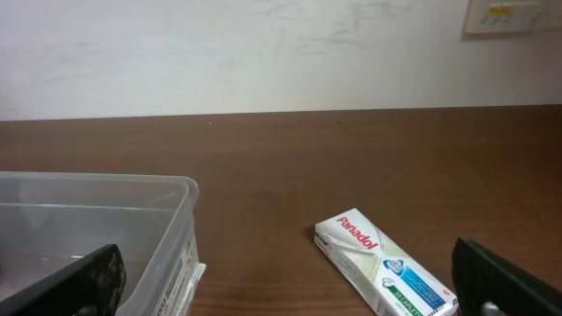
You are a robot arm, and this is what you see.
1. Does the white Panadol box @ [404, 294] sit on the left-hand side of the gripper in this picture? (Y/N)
N
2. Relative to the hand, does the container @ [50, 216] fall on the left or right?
Left.
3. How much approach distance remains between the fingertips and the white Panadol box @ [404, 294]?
The white Panadol box @ [404, 294]: 9.8 cm.
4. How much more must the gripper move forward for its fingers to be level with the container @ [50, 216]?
16.3 cm or so.
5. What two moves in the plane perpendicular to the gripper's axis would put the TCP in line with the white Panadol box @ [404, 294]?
It's 9.7 cm right and 12.9 cm down in the gripper's frame.
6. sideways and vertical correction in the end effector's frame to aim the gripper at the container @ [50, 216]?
Aligning the claw with the container @ [50, 216] in the end effector's frame takes 21.0 cm left and 10.9 cm down.
